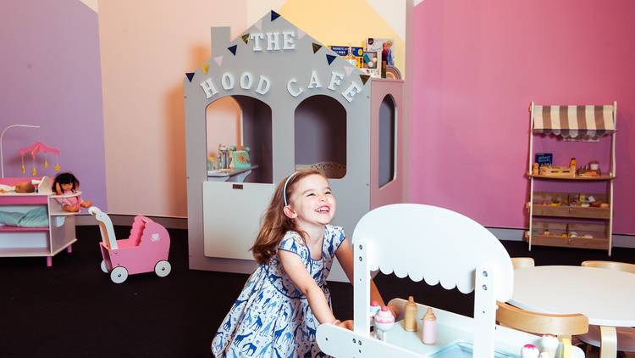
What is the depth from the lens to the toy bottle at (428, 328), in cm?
167.4
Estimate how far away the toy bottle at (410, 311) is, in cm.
177.2
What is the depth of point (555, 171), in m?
5.06
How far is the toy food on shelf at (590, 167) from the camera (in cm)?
502.7
